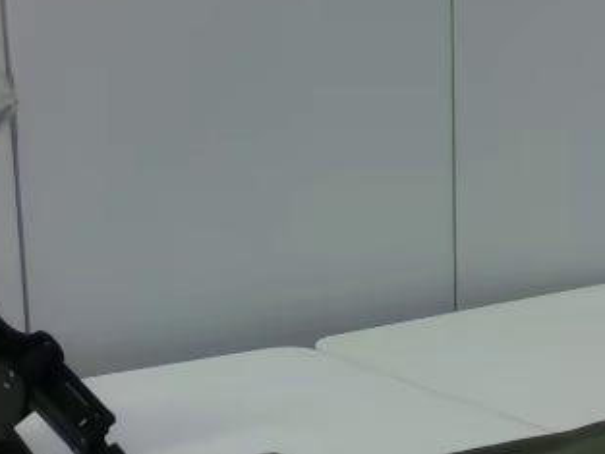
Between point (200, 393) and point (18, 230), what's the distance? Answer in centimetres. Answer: around 19.5 cm
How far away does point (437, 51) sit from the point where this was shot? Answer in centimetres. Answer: around 103.0 cm
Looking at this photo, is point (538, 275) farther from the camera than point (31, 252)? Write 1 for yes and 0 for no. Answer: 1
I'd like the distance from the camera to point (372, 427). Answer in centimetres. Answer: around 72.0 cm
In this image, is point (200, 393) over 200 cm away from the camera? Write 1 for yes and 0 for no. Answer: 0
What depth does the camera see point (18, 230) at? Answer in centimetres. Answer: around 88.6 cm
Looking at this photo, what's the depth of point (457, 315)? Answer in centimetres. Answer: around 103.0 cm
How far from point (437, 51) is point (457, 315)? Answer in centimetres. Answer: around 23.5 cm
